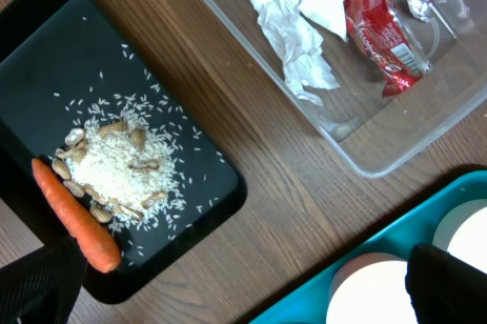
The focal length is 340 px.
Would a sideways shift to the camera's left take the gripper away from or toward the carrot seen at x=75, y=213?

toward

Would shifting the gripper to the right, as the camera sees it, shrink its sideways misalignment with the scraps seen at x=119, y=165?

no

If a line-scan sensor read this frame column by column starting from the right edge, which would it capture first, the scraps seen at x=119, y=165 or the red wrapper seen at x=383, y=40?

the red wrapper

Facing the same way as the lens, would the red wrapper seen at x=383, y=40 be off to your left or right?

right

To push the carrot seen at x=75, y=213 toward the gripper, which side of it should your hand go on, right or left, as seen from the camera?

left

